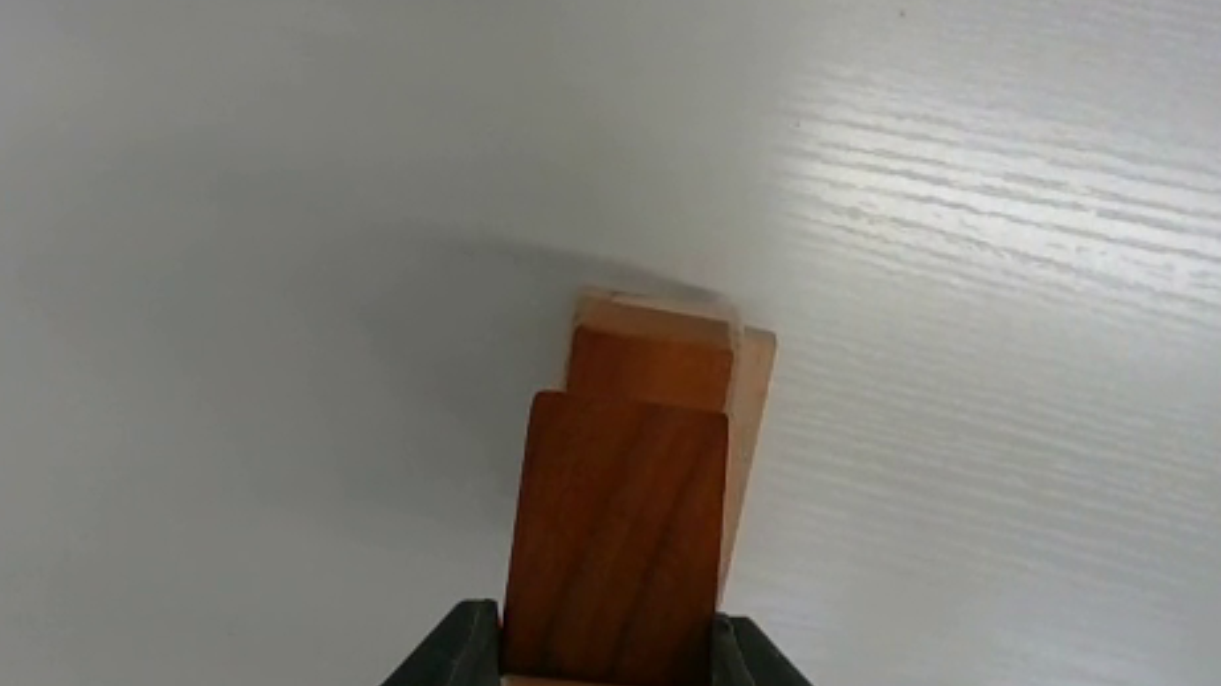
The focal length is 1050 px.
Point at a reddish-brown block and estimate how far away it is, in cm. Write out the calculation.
Location: (613, 552)
Edge pixels: (521, 485), (734, 528)
Size in the image = √((734 - 521)² + (528 - 485)²) = 217 px
Physical size ≈ 3.2 cm
Distance from the camera = focal length · physical size / size in the image = 1050 · 3.2 / 217 = 15.5 cm
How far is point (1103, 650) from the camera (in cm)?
27.8
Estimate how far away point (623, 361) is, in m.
0.19
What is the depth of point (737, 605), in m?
0.28
